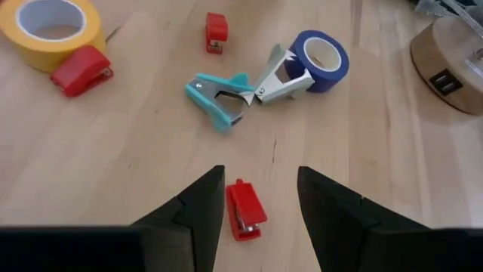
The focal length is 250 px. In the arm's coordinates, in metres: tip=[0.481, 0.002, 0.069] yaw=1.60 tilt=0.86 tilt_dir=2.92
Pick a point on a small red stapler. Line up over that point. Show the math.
Small red stapler: at (247, 210)
Spot straight below the gripper: (230, 203)
Offset right in the image ≈ 0.010 m
Offset up in the image ≈ -0.004 m
Image right, in the arm's axes = (cos(yaw), sin(yaw)) = (cos(1.60), sin(1.60)) = (-0.029, 1.000)
Image up, in the arm's axes = (-sin(yaw), cos(yaw)) = (-1.000, -0.029)
Move = offset right × image right + offset up × image up = 0.010 × (-0.029, 1.000) + (-0.004) × (-1.000, -0.029) = (0.004, 0.010) m
Target = tip + move = (0.481, 0.002) + (0.004, 0.010) = (0.485, 0.012) m
Length of the move = √(0.004² + 0.010²) = 0.011 m
Lined up to begin with (within 0.02 m)? 0.011 < 0.02, so yes
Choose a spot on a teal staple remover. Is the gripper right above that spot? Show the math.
Teal staple remover: at (207, 90)
Spot straight below the gripper: (230, 203)
Offset right in the image ≈ -0.020 m
Offset up in the image ≈ 0.090 m
Image right, in the arm's axes = (cos(yaw), sin(yaw)) = (cos(1.60), sin(1.60)) = (-0.029, 1.000)
Image up, in the arm's axes = (-sin(yaw), cos(yaw)) = (-1.000, -0.029)
Move = offset right × image right + offset up × image up = -0.020 × (-0.029, 1.000) + 0.090 × (-1.000, -0.029) = (-0.089, -0.023) m
Target = tip + move = (0.481, 0.002) + (-0.089, -0.023) = (0.392, -0.021) m
Length of the move = √((-0.089)² + (-0.023)²) = 0.092 m
Lined up (within 0.02 m)? 0.092 ≥ 0.02, so no
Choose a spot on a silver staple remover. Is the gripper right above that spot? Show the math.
Silver staple remover: at (272, 85)
Spot straight below the gripper: (230, 203)
Offset right in the image ≈ 0.036 m
Offset up in the image ≈ 0.106 m
Image right, in the arm's axes = (cos(yaw), sin(yaw)) = (cos(1.60), sin(1.60)) = (-0.029, 1.000)
Image up, in the arm's axes = (-sin(yaw), cos(yaw)) = (-1.000, -0.029)
Move = offset right × image right + offset up × image up = 0.036 × (-0.029, 1.000) + 0.106 × (-1.000, -0.029) = (-0.107, 0.033) m
Target = tip + move = (0.481, 0.002) + (-0.107, 0.033) = (0.374, 0.035) m
Length of the move = √((-0.107)² + 0.033²) = 0.112 m
Lined up (within 0.02 m)? 0.112 ≥ 0.02, so no
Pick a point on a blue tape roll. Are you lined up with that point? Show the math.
Blue tape roll: at (324, 58)
Spot straight below the gripper: (230, 203)
Offset right in the image ≈ 0.093 m
Offset up in the image ≈ 0.146 m
Image right, in the arm's axes = (cos(yaw), sin(yaw)) = (cos(1.60), sin(1.60)) = (-0.029, 1.000)
Image up, in the arm's axes = (-sin(yaw), cos(yaw)) = (-1.000, -0.029)
Move = offset right × image right + offset up × image up = 0.093 × (-0.029, 1.000) + 0.146 × (-1.000, -0.029) = (-0.149, 0.089) m
Target = tip + move = (0.481, 0.002) + (-0.149, 0.089) = (0.332, 0.091) m
Length of the move = √((-0.149)² + 0.089²) = 0.174 m
Lined up (within 0.02 m)? 0.174 ≥ 0.02, so no
